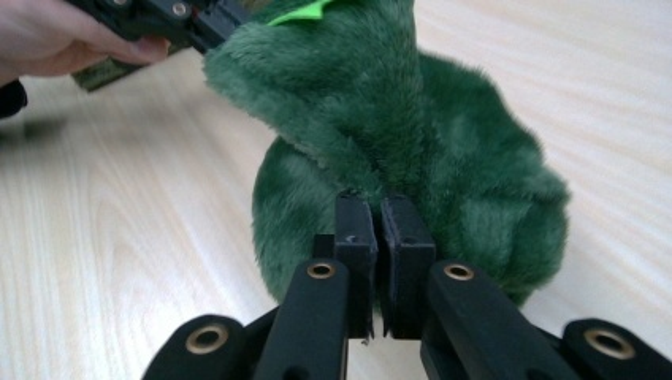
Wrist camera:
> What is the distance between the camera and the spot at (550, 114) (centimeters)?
I'd estimate 21.4 cm.
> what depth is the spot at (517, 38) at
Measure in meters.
The depth is 0.266 m.
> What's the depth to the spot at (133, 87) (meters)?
Roughly 0.312 m from the viewpoint.
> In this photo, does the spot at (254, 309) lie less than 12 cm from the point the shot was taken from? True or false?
False.
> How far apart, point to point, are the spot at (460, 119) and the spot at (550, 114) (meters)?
Close to 0.139 m.
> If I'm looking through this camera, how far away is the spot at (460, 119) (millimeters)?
113 mm.
